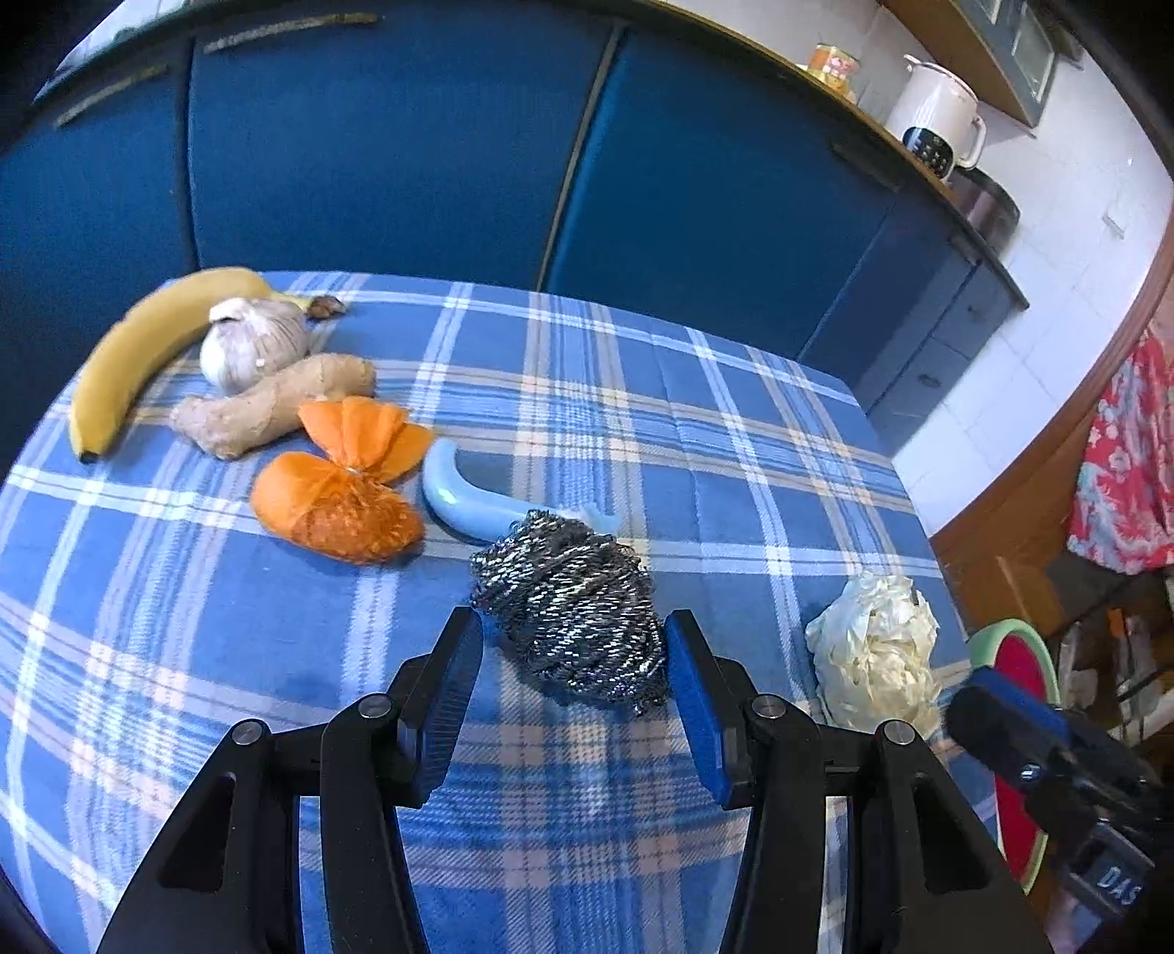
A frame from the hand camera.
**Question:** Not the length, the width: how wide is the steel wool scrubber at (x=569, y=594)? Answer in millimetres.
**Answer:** About 42 millimetres, judging by the image.

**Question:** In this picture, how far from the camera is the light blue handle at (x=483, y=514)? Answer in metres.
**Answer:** It's about 0.143 metres away.

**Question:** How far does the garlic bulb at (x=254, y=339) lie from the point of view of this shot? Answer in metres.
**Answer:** It's about 0.144 metres away.

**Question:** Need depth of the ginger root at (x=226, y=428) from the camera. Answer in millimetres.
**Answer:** 134 millimetres.

